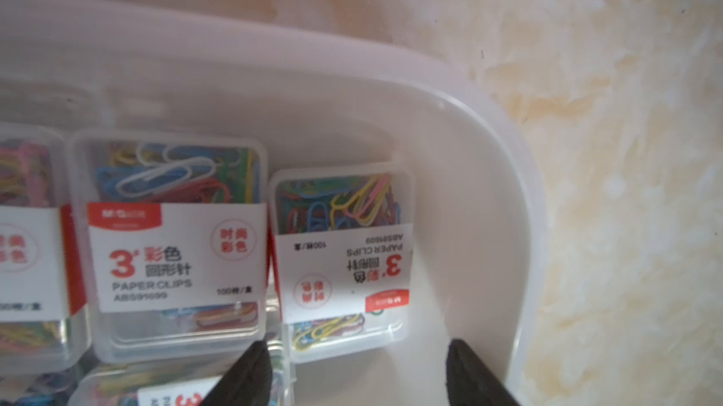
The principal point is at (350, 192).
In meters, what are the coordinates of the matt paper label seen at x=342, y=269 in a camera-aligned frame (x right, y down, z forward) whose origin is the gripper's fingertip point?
-0.005, -0.025, 0.007
